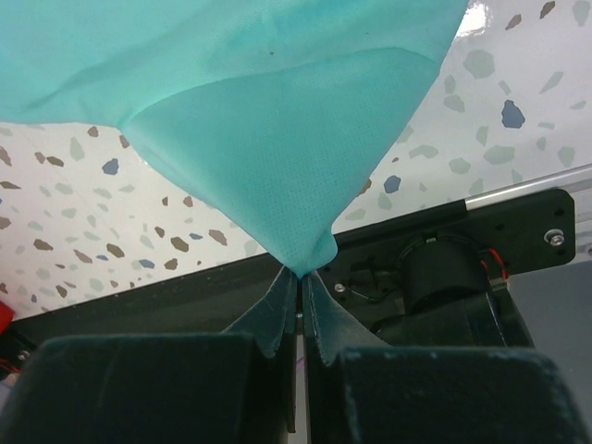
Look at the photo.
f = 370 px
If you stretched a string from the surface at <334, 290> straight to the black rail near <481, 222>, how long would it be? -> The distance is about 137 mm.
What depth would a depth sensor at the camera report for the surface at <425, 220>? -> Looks like 290 mm.
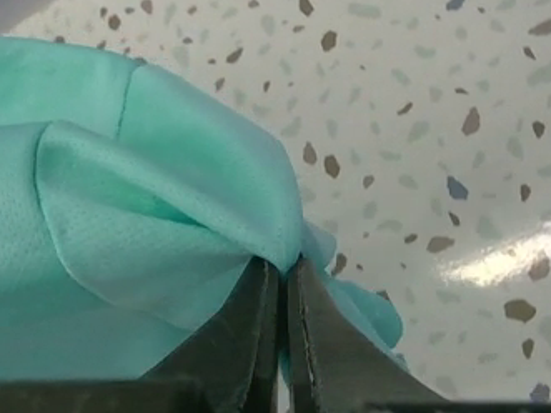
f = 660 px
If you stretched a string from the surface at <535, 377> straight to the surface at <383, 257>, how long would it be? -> The distance is about 137 mm.
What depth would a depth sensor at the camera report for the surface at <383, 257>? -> Looks like 508 mm.
